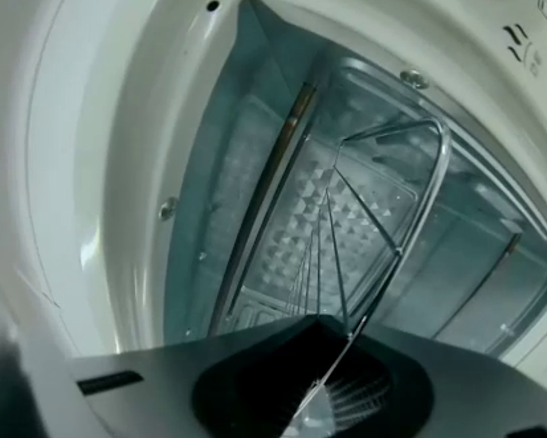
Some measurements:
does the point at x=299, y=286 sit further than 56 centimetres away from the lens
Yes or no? no
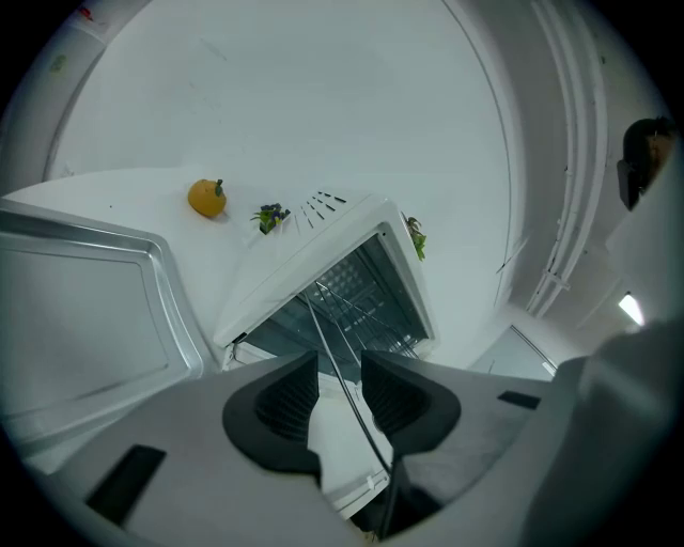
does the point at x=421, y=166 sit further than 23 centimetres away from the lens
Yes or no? yes
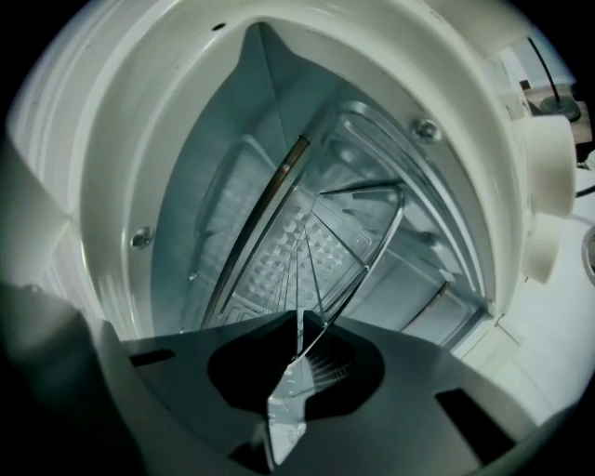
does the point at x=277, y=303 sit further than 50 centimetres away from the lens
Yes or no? no
